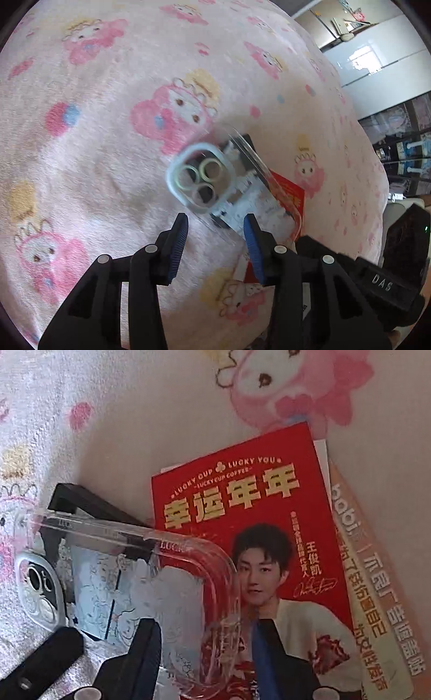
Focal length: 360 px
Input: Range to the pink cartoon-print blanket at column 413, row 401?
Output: The z-distance from the camera to the pink cartoon-print blanket at column 413, row 401 is 13.0 centimetres.
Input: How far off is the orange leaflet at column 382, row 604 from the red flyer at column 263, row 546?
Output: From the red flyer at column 263, row 546 to the orange leaflet at column 382, row 604 it is 5.6 centimetres.
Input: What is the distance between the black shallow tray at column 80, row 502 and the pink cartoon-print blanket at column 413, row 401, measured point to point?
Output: The direct distance between the black shallow tray at column 80, row 502 and the pink cartoon-print blanket at column 413, row 401 works out to 17.6 centimetres.
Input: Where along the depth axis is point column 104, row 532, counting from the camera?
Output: In camera coordinates, point column 104, row 532 has a depth of 17.4 centimetres.
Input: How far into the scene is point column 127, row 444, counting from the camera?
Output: Looking through the camera, point column 127, row 444 is about 19.1 centimetres away.
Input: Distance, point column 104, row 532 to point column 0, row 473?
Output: The actual distance between point column 104, row 532 and point column 0, row 473 is close to 13.7 centimetres.
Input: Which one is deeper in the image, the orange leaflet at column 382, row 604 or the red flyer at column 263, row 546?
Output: When the red flyer at column 263, row 546 and the orange leaflet at column 382, row 604 are compared by camera distance, the farther is the red flyer.
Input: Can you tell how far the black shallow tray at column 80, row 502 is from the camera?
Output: The distance from the camera to the black shallow tray at column 80, row 502 is 19.0 centimetres.
